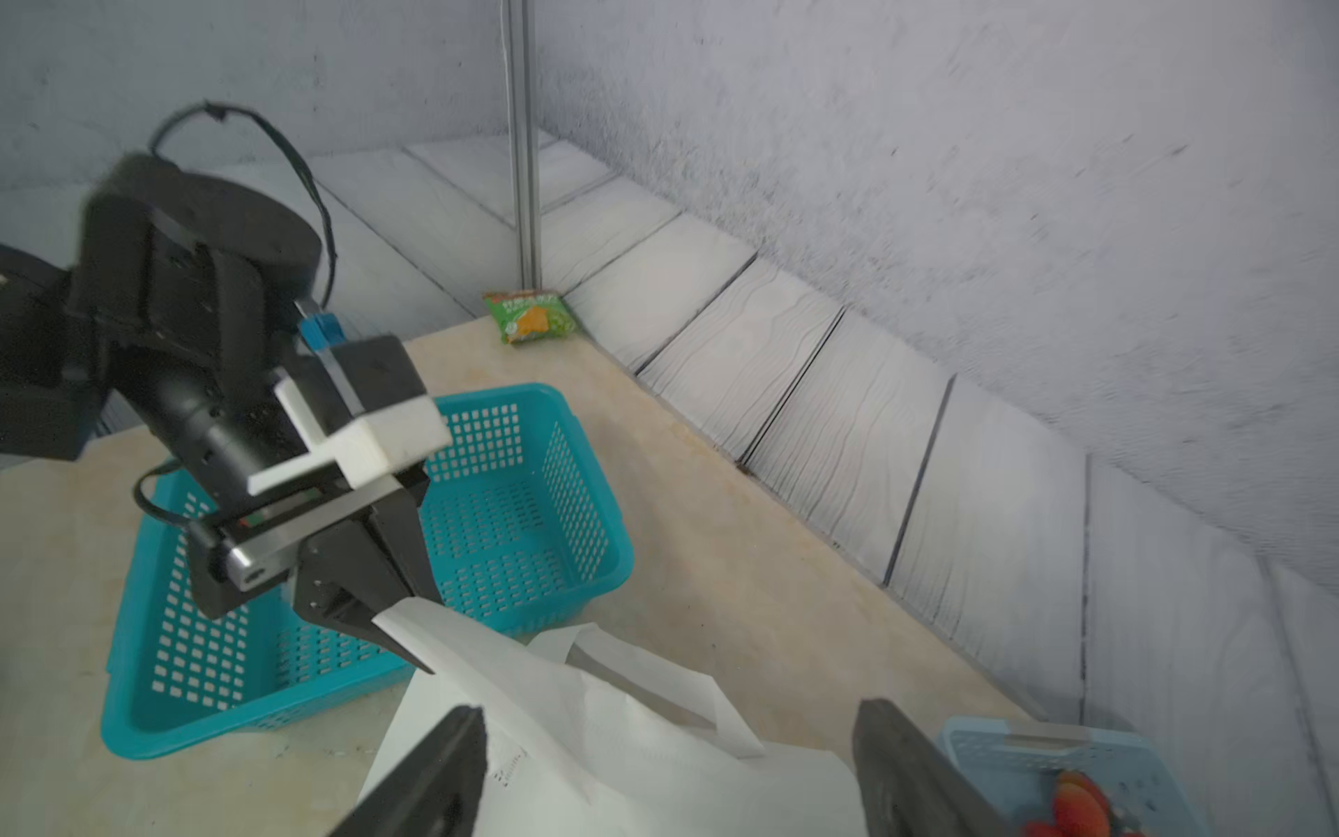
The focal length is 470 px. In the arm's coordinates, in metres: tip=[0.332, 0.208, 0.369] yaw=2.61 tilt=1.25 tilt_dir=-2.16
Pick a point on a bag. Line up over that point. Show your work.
Bag: at (578, 725)
Going straight down, the gripper lands: below the image
Gap right in the image ~ -0.016 m
Gap up in the image ~ 0.033 m
Image right, in the arm's axes = (cos(yaw), sin(yaw)) = (cos(2.61), sin(2.61)) = (-0.862, 0.507)
Image up, in the arm's axes = (-sin(yaw), cos(yaw)) = (-0.507, -0.862)
Move = gap right * image right + gap up * image up = -0.016 * (-0.862, 0.507) + 0.033 * (-0.507, -0.862) = (-0.003, -0.037) m
New position = tip + move = (0.332, 0.208) + (-0.003, -0.037) = (0.329, 0.171) m
Distance to move = sqrt((-0.003)**2 + (-0.037)**2) = 0.037 m
Lined up to begin with (within 0.02 m)? 0.037 >= 0.02, so no
